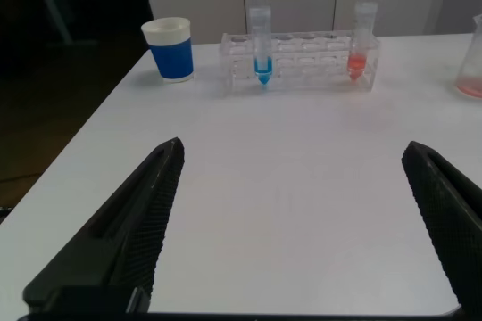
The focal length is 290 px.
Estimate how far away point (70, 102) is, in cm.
203.3
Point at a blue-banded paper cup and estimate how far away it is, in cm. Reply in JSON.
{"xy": [159, 30], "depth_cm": 43.9}
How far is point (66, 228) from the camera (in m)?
0.279
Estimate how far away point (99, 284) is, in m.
0.063
